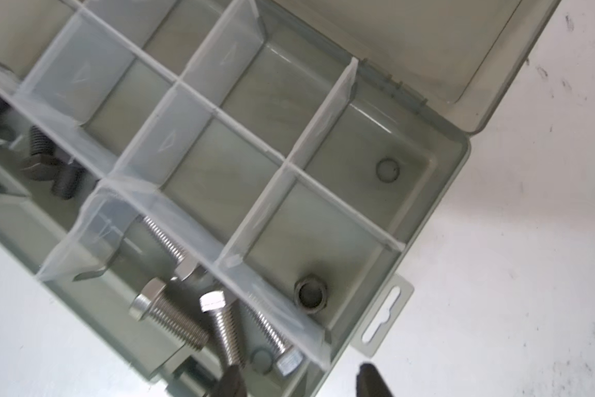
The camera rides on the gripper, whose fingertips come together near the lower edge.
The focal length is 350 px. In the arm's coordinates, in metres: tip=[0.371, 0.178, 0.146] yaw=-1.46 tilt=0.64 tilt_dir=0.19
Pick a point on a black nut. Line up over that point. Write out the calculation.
Black nut: pixel (311, 288)
Spot straight below the gripper: (310, 308)
Offset right in the picture ≈ 0.000 m
Offset up in the picture ≈ 0.011 m
Picture right, in the arm's axes = (cos(yaw), sin(yaw)) = (cos(-1.46), sin(-1.46)) = (0.111, -0.994)
Picture up, in the arm's axes = (-sin(yaw), cos(yaw)) = (0.994, 0.111)
Move = offset right × picture right + offset up × picture up = 0.000 × (0.111, -0.994) + 0.011 × (0.994, 0.111) = (0.011, 0.001) m
Goal = tip + move = (0.371, 0.178) + (0.011, 0.001) = (0.382, 0.179) m
Length of the move = √(0.011² + 0.001²) = 0.011 m
Lined up already (within 0.02 m)? 0.011 < 0.02, so yes
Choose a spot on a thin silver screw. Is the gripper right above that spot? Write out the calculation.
Thin silver screw: pixel (152, 305)
Spot straight below the gripper: (310, 308)
Offset right in the picture ≈ -0.096 m
Offset up in the picture ≈ 0.003 m
Picture right, in the arm's axes = (cos(yaw), sin(yaw)) = (cos(-1.46), sin(-1.46)) = (0.111, -0.994)
Picture up, in the arm's axes = (-sin(yaw), cos(yaw)) = (0.994, 0.111)
Move = offset right × picture right + offset up × picture up = -0.096 × (0.111, -0.994) + 0.003 × (0.994, 0.111) = (-0.008, 0.096) m
Goal = tip + move = (0.371, 0.178) + (-0.008, 0.096) = (0.363, 0.274) m
Length of the move = √((-0.008)² + 0.096²) = 0.096 m
Lined up (within 0.02 m)? 0.096 ≥ 0.02, so no
